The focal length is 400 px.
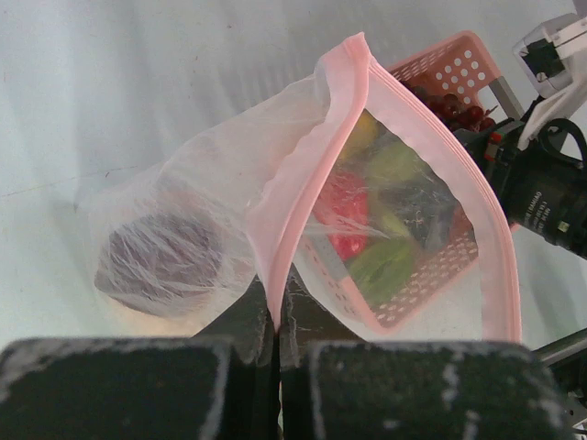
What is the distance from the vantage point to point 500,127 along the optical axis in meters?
0.270

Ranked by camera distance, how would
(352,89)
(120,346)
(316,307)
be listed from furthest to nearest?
(352,89) → (316,307) → (120,346)

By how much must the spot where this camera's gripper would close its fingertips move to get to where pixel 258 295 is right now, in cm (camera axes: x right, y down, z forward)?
(-0.4, 0.1, -4.3)

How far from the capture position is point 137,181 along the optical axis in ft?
1.207

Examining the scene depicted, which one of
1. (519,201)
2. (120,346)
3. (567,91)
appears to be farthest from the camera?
(519,201)

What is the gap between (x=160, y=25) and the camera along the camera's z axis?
41.2 cm

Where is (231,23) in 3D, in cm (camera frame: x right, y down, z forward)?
(-7.0, -22.1, 44.0)

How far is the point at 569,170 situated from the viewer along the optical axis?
0.261 meters

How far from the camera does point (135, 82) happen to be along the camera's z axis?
0.393 m

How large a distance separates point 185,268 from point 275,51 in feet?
0.893

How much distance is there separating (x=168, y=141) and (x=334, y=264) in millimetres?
206

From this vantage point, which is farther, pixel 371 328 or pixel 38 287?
pixel 371 328

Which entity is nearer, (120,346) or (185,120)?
(120,346)

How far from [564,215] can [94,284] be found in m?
0.371

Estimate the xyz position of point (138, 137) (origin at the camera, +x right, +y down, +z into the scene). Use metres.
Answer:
(-0.153, -0.081, 0.384)

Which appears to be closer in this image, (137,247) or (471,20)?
(137,247)

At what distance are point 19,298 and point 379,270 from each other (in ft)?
1.071

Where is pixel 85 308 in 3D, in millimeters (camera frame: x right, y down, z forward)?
(-184, 78, 343)

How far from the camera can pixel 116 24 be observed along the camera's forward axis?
1.303 feet

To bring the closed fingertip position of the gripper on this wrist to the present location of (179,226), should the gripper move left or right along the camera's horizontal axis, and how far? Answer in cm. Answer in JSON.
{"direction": "left", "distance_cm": 9.2}

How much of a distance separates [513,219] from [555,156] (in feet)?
0.167

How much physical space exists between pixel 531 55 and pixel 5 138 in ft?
1.373

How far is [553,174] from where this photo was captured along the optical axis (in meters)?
0.264

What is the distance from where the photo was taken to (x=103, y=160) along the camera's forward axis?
0.370 m

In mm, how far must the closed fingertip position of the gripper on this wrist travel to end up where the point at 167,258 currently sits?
212

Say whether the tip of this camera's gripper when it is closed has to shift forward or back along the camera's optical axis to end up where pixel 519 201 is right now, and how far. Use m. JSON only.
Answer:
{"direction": "forward", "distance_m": 0.129}

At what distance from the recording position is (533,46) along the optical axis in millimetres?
239
